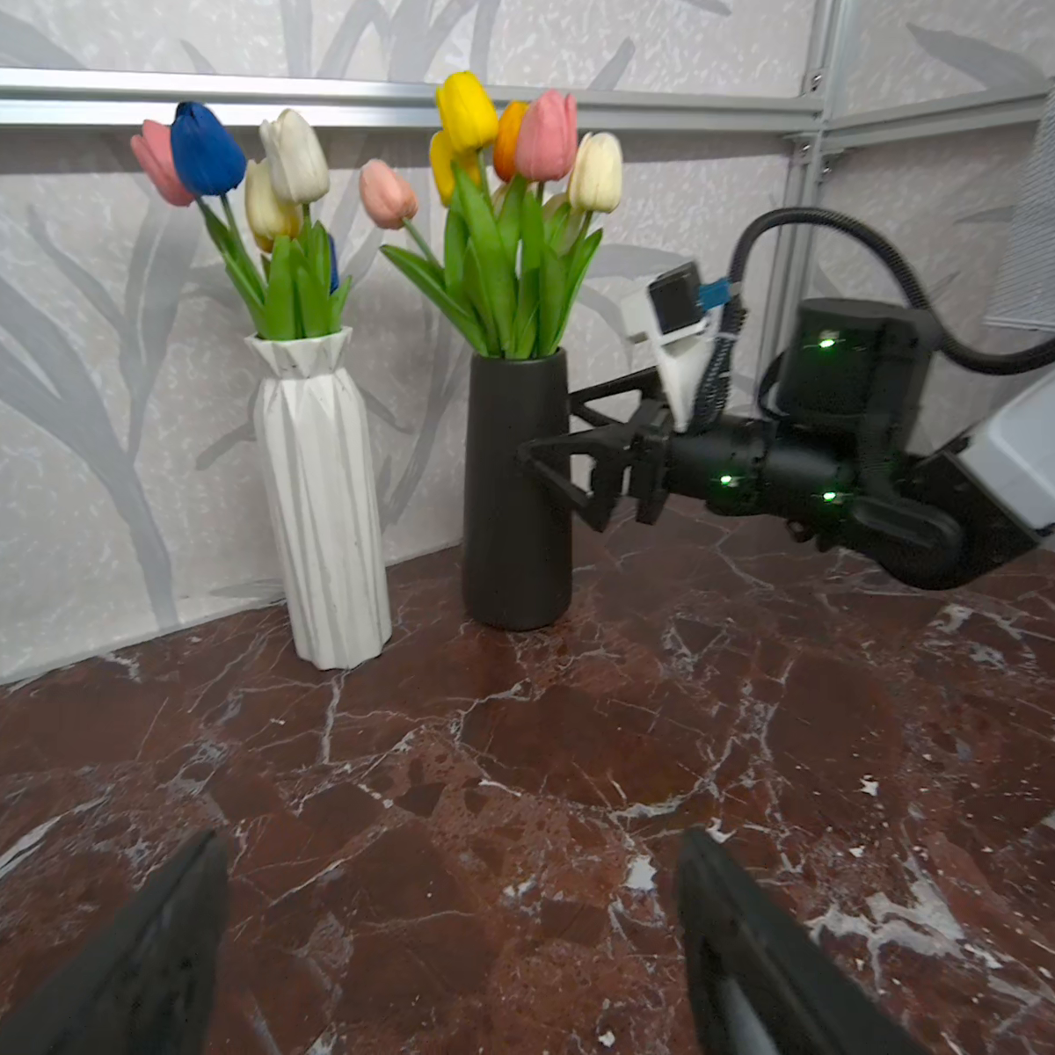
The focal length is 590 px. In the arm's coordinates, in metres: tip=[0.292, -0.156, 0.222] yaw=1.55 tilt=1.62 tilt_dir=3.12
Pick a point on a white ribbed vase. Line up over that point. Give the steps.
White ribbed vase: at (308, 411)
Spot straight below the gripper: below the picture
Gap right in the picture ≈ -0.091 m
Gap up in the picture ≈ 0.326 m
Picture right, in the arm's axes = (cos(yaw), sin(yaw)) = (cos(1.55), sin(1.55)) = (0.021, 1.000)
Picture up, in the arm's axes = (-sin(yaw), cos(yaw)) = (-1.000, 0.021)
Move = gap right × picture right + gap up × picture up = -0.091 × (0.021, 1.000) + 0.326 × (-1.000, 0.021) = (-0.328, -0.084) m
New position = tip + move = (0.292, -0.156) + (-0.328, -0.084) = (-0.036, -0.240) m
Distance to move = √((-0.328)² + (-0.084)²) = 0.339 m
Lined up already (within 0.02 m)? 0.339 ≥ 0.02, so no
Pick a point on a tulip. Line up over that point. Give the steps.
Tulip: at (461, 97)
Spot straight below the gripper: below the picture
Gap right in the picture ≈ 0.020 m
Gap up in the picture ≈ 0.363 m
Picture right, in the arm's axes = (cos(yaw), sin(yaw)) = (cos(1.55), sin(1.55)) = (0.021, 1.000)
Picture up, in the arm's axes = (-sin(yaw), cos(yaw)) = (-1.000, 0.021)
Move = gap right × picture right + gap up × picture up = 0.020 × (0.021, 1.000) + 0.363 × (-1.000, 0.021) = (-0.363, 0.028) m
New position = tip + move = (0.292, -0.156) + (-0.363, 0.028) = (-0.071, -0.128) m
Distance to move = √((-0.363)² + 0.028²) = 0.364 m
Lined up already (within 0.02 m)? 0.364 ≥ 0.02, so no
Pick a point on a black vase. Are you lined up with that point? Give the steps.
Black vase: at (519, 562)
Spot straight below the gripper: below the picture
Gap right in the picture ≈ 0.054 m
Gap up in the picture ≈ 0.364 m
Picture right, in the arm's axes = (cos(yaw), sin(yaw)) = (cos(1.55), sin(1.55)) = (0.021, 1.000)
Picture up, in the arm's axes = (-sin(yaw), cos(yaw)) = (-1.000, 0.021)
Move = gap right × picture right + gap up × picture up = 0.054 × (0.021, 1.000) + 0.364 × (-1.000, 0.021) = (-0.363, 0.062) m
New position = tip + move = (0.292, -0.156) + (-0.363, 0.062) = (-0.071, -0.094) m
Distance to move = √((-0.363)² + 0.062²) = 0.368 m
Lined up (within 0.02 m)? 0.368 ≥ 0.02, so no
